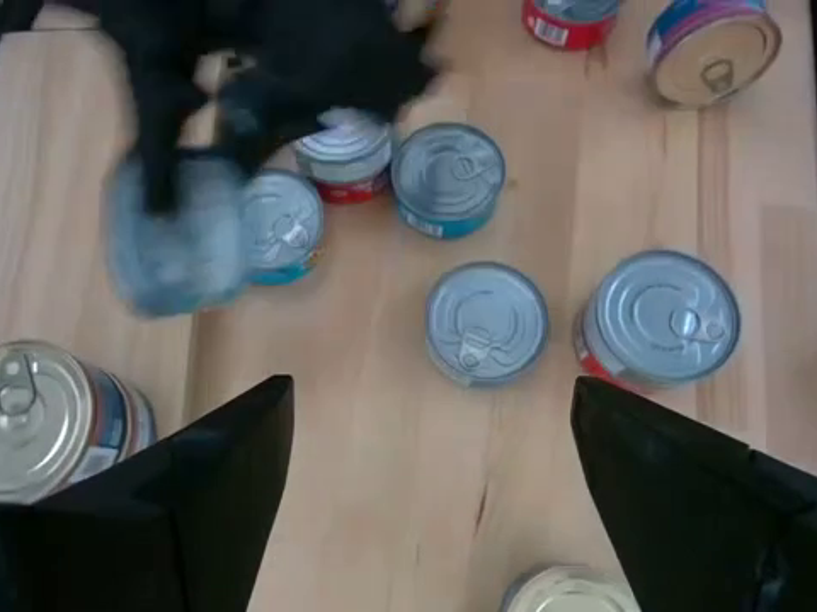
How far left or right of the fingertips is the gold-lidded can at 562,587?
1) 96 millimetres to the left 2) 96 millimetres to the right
2

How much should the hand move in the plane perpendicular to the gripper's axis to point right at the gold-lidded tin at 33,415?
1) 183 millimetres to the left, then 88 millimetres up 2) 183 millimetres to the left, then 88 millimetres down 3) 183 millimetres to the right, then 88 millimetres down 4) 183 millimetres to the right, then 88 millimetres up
2

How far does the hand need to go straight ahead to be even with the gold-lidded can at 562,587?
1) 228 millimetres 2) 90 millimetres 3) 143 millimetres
3

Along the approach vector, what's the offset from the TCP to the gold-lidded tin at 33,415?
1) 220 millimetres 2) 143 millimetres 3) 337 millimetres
2

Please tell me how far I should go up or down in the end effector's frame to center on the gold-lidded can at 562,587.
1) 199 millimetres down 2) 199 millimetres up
1

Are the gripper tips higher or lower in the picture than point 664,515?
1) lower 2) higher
2

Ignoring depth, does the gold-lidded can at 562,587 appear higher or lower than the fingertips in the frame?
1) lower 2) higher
1

